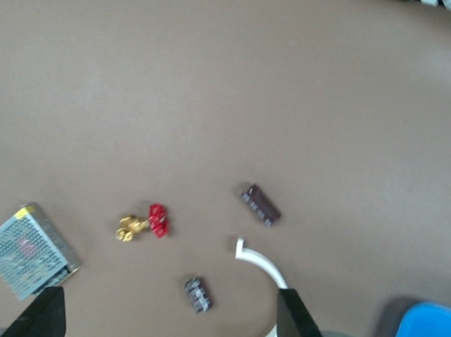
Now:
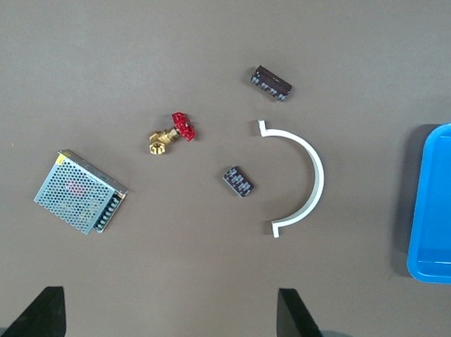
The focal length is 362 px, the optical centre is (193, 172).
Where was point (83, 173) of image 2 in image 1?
[40, 234]
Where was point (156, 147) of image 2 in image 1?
[124, 232]
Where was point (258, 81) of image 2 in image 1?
[249, 199]
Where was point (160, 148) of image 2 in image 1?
[127, 234]
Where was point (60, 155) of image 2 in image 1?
[23, 209]
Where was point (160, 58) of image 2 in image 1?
[158, 144]
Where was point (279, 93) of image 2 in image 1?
[267, 217]
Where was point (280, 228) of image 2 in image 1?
out of view
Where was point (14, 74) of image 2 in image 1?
[8, 112]
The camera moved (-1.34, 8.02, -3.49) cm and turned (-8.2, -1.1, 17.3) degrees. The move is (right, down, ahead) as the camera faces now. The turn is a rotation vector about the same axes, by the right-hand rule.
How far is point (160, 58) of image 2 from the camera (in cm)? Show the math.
Same point in image 1: (158, 144)
Lens distortion: small
With the camera's turn undone = (158, 144) rotated by (8.2, 1.1, -17.3) degrees = (150, 103)
Parallax in y = 103 - 58 = 45 px
Pixels from centre = 103 - 172 = -69 px
Depth = (focal length * move down - pixels from centre * move ahead) / parallax = (362 * 8.02 - (-69) * (-3.49)) / 45 = (2903.24 - 240.81) / 45 = 2662.43 / 45 = 59.2 cm
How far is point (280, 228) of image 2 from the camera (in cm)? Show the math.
Same point in image 1: out of view, so can't triangulate
Depth by eye: about 62.9 cm
